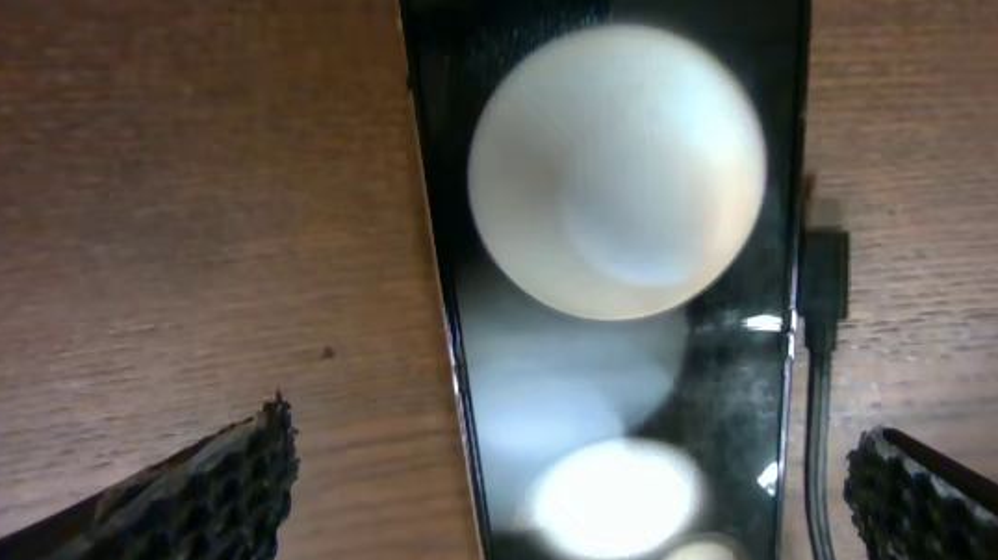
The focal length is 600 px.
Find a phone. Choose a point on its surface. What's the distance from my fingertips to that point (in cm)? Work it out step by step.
Where the fingertips would meet: at (578, 455), depth ≈ 9.5 cm
Phone: at (627, 408), depth ≈ 13.3 cm
Ahead = object depth - fingertip depth = 13.3 - 9.5 = 3.8 cm
Right of the fingertips ≈ 1.1 cm
Down from the fingertips ≈ 0.3 cm
Total distance = sqrt(ahead^2 + right^2 + down^2) = sqrt(3.8^2 + 1.1^2 + 0.3^2) = 4.0 cm
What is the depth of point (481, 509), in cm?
13.7
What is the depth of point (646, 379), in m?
0.131
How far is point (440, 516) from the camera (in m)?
0.144
